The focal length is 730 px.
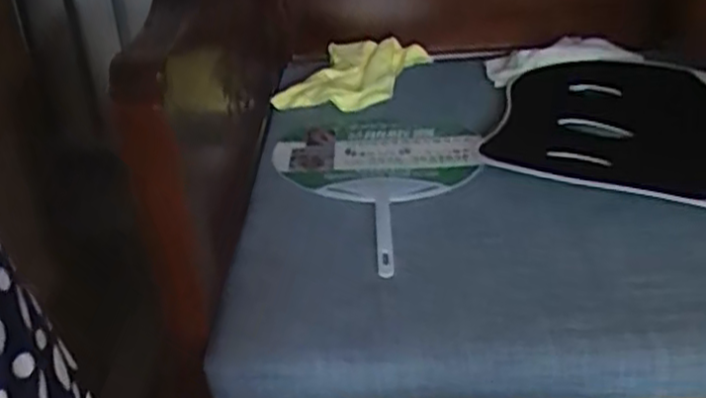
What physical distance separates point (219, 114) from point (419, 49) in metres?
0.412

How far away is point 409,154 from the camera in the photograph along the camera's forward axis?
792 millimetres

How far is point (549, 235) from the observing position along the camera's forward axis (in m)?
0.606

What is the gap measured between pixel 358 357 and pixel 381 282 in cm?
9.6

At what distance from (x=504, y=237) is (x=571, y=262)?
0.207 feet

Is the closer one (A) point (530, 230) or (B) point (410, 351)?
(B) point (410, 351)

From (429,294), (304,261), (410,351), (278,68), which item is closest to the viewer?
(410,351)

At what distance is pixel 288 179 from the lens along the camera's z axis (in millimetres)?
743

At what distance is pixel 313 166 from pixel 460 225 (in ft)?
0.586

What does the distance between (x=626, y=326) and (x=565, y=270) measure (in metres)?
0.066

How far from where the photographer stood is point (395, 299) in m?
0.568

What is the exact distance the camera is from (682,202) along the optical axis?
63.4 cm

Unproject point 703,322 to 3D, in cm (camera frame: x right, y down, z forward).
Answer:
(24.9, 8.8, 52.2)

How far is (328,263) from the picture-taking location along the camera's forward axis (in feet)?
2.060

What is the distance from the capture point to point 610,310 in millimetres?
535

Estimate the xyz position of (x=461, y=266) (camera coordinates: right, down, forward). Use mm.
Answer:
(86, 54, 585)

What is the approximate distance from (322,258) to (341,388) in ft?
0.481

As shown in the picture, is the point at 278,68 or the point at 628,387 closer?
the point at 628,387

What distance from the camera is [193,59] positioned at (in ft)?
2.495

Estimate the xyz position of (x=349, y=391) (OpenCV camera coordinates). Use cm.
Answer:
(-0.2, 13.4, 51.2)

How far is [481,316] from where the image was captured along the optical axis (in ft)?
1.730

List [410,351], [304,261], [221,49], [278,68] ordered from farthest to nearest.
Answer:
[278,68], [221,49], [304,261], [410,351]
